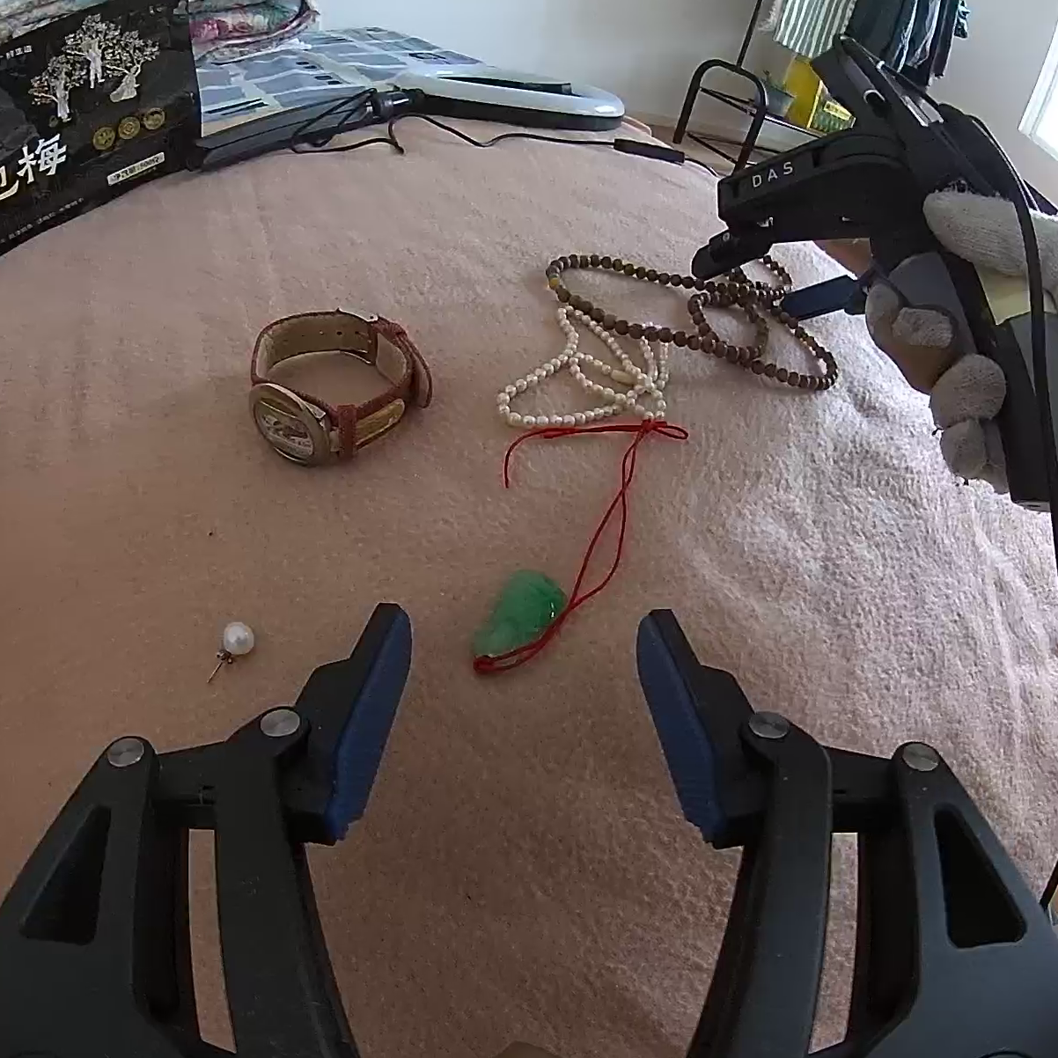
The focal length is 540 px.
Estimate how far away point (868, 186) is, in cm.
14.0
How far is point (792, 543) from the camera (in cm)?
17.5
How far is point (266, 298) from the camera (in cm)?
20.8
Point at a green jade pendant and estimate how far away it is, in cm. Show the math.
Pixel: (522, 611)
Opposite edges: (493, 603), (539, 636)
Apparent size = √((539 - 493)² + (636 - 603)²) = 57 px
Actual size ≈ 1.5 cm
Depth = focal length · actual size / apparent size = 540 · 1.5 / 57 = 14.2 cm
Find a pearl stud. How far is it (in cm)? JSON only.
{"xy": [238, 637], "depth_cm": 11.8}
